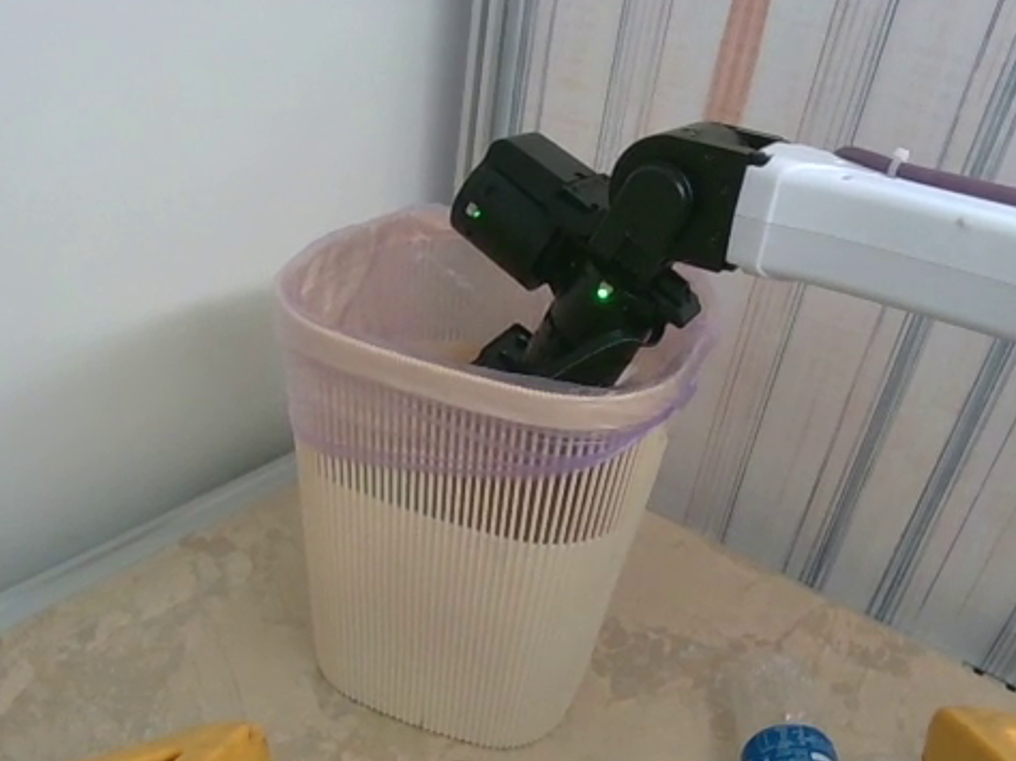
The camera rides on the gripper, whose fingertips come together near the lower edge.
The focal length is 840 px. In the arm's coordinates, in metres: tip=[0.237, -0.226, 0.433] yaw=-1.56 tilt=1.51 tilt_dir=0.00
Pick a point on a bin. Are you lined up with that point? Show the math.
Bin: pixel (464, 579)
Spot straight below the gripper: below the picture
Offset right in the picture ≈ -0.034 m
Offset up in the picture ≈ 0.327 m
Picture right, in the arm's axes = (cos(yaw), sin(yaw)) = (cos(-1.56), sin(-1.56)) = (0.011, -1.000)
Picture up, in the arm's axes = (-sin(yaw), cos(yaw)) = (1.000, 0.011)
Move = offset right * picture right + offset up * picture up = -0.034 * (0.011, -1.000) + 0.327 * (1.000, 0.011) = (0.327, 0.038) m
Target = tip + move = (0.237, -0.226) + (0.327, 0.038) = (0.564, -0.188) m
Length of the move = sqrt(0.327^2 + 0.038^2) = 0.329 m
Lined up (within 0.02 m)? 0.329 >= 0.02, so no
